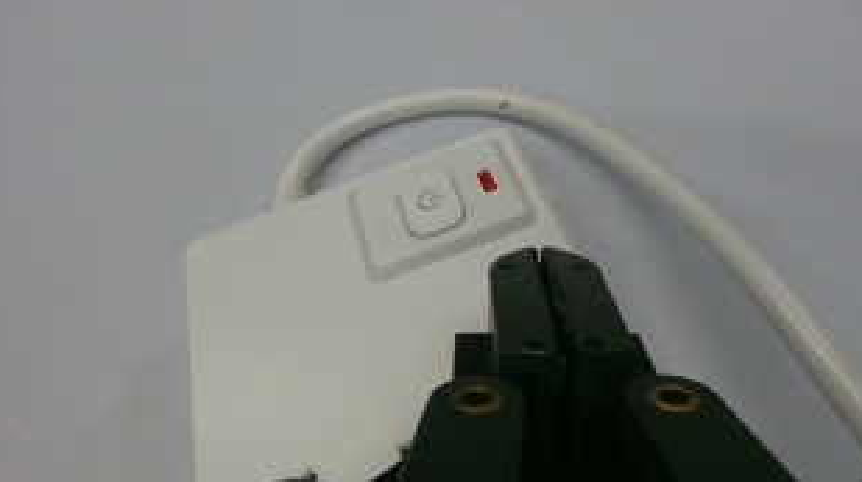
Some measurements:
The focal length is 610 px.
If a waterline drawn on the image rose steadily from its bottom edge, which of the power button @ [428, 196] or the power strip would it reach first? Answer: The power strip.
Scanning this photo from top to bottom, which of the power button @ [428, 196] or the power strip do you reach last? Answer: The power strip.
